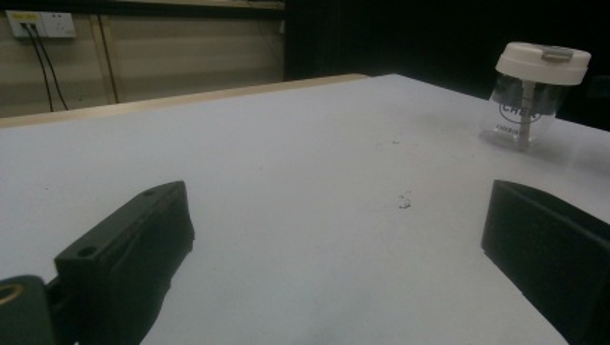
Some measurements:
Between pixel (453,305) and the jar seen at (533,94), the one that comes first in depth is pixel (453,305).
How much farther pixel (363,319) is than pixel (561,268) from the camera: 0.098 metres.
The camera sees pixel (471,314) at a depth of 0.172 metres.
